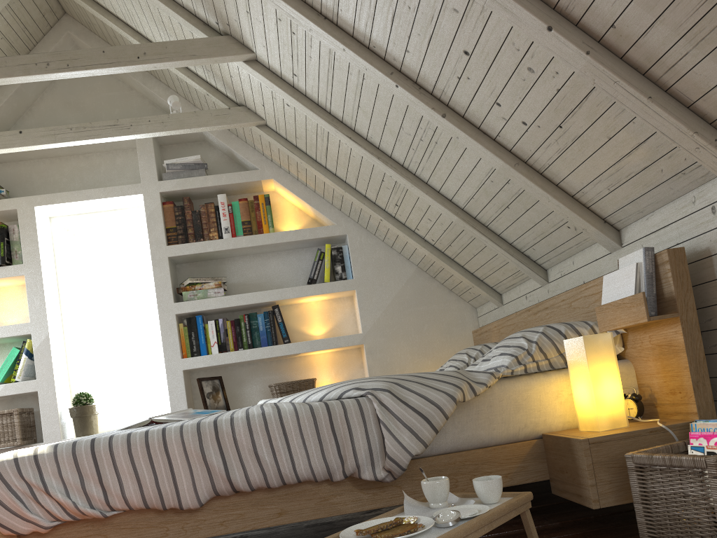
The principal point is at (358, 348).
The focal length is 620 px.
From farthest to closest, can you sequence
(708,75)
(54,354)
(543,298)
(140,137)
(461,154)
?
(54,354)
(140,137)
(543,298)
(461,154)
(708,75)

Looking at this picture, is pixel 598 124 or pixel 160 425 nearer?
pixel 598 124

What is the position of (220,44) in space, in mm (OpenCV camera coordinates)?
(-553, -1223, 2473)

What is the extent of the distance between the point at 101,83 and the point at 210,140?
77cm

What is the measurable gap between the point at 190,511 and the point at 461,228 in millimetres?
1613

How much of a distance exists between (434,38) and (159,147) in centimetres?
251

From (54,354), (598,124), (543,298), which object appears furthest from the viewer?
(54,354)

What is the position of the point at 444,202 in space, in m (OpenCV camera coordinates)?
(0.35, -0.61, 2.55)

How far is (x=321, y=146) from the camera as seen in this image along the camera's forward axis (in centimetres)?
291

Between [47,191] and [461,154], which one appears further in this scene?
[47,191]

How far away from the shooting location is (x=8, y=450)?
11.0 feet

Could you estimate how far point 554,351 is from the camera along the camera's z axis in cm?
186

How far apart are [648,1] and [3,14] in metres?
3.33

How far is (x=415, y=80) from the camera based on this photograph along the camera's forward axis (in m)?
1.94

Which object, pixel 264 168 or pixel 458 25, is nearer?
pixel 458 25

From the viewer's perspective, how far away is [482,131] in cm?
195

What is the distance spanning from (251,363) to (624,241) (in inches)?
92.2

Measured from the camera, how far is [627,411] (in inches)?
67.4

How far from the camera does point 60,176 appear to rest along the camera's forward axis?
12.1ft

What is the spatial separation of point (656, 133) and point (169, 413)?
5.34 feet

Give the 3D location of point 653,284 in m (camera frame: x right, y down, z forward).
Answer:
(0.77, -0.17, 1.61)

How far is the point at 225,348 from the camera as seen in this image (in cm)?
354

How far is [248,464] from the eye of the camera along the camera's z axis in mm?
1626
